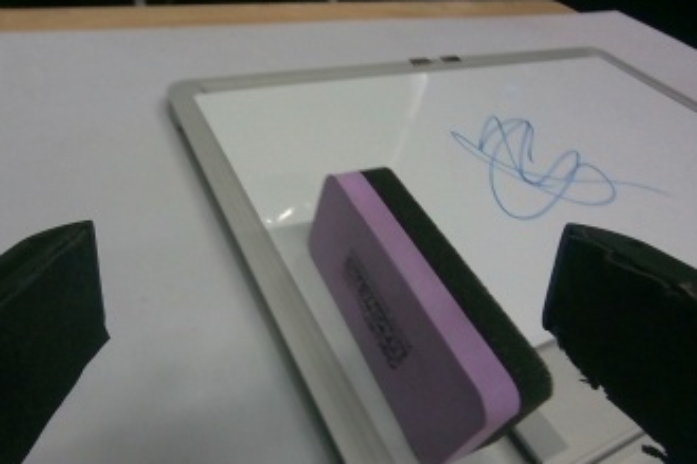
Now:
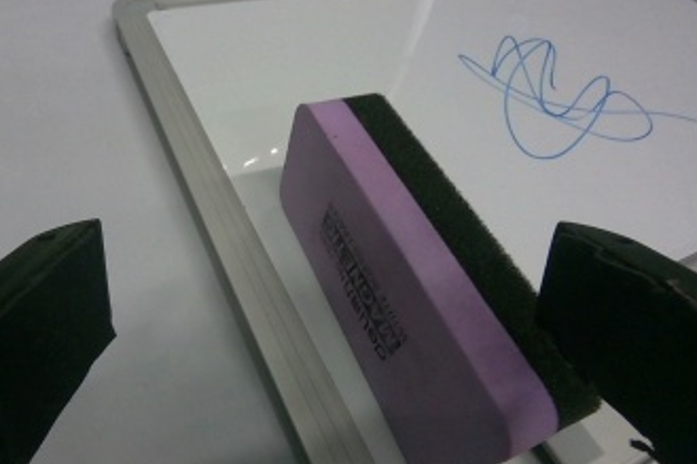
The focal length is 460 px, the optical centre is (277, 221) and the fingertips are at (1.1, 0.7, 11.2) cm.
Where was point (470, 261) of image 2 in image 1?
[456, 289]
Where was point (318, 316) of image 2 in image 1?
[341, 340]
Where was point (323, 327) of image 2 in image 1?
[344, 347]
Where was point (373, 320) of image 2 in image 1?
[386, 338]
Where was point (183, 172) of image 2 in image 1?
[230, 225]
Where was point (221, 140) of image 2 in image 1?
[259, 200]
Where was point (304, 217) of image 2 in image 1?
[329, 260]
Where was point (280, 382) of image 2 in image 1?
[312, 384]
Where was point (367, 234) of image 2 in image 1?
[381, 271]
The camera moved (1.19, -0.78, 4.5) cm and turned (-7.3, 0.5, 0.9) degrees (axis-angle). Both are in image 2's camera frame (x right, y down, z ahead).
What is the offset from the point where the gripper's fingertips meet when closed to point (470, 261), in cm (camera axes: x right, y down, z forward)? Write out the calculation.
Match in image 1: (456, 289)
Lens distortion: small
Without the rotation = (456, 289) rotated by (7.3, -0.5, -0.9) degrees = (450, 227)
Shift in y = 227 − 261 = -34 px
Pixels from centre = 227 − 221 = 6 px
Depth = (focal length × move down − pixels from centre × move ahead) / shift = (460 × (-0.78) − 6 × 4.5) / (-34) = (-358.8 − 27) / (-34) = -385.8 / (-34) = 11.3 cm
Right of the camera = (x − centre x) × depth / focal length = (470 − 277) × 11.3 / 460 = 4.7 cm
Down from the camera = (y − centre y) × depth / focal length = (261 − 221) × 11.3 / 460 = 1.0 cm
From the fingertips = (right, down, depth) − fingertips = (4.7, 1.0, 11.3) − (1.1, 0.7, 11.2) = (3.6, 0.3, 0.1) cm
Between the fingers? maybe
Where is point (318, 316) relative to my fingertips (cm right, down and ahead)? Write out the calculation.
Match in image 1: (341, 340)
Lens distortion: small
Without the rotation = (341, 340) rotated by (7.3, -0.5, -0.9) degrees = (337, 278)
Shift in y = 278 − 316 = -38 px
Pixels from centre = 278 − 221 = 57 px
Depth = (focal length × move down − pixels from centre × move ahead) / shift = (460 × (-0.78) − 57 × 4.5) / (-38) = (-358.8 − 256.5) / (-38) = -615.3 / (-38) = 16.2 cm
Right of the camera = (x − centre x) × depth / focal length = (318 − 277) × 16.2 / 460 = 1.4 cm
Down from the camera = (y − centre y) × depth / focal length = (316 − 221) × 16.2 / 460 = 3.3 cm
From the fingertips = (right, down, depth) − fingertips = (1.4, 3.3, 16.2) − (1.1, 0.7, 11.2) = (0.3, 2.6, 5.0) cm
Between the fingers? no
